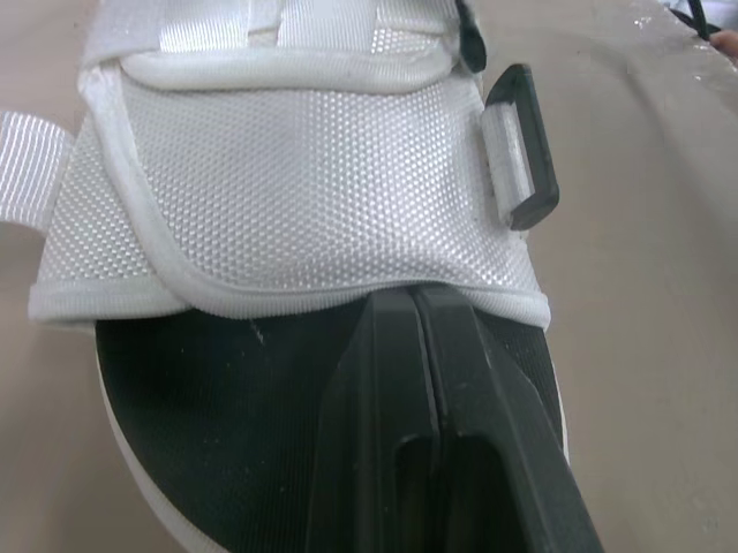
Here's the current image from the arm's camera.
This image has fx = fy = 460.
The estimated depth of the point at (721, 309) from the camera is 14 cm.
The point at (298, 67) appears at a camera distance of 10 cm.
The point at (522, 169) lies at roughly 10 cm from the camera.
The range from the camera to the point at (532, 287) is 11 cm.
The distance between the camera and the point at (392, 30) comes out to 11 cm.
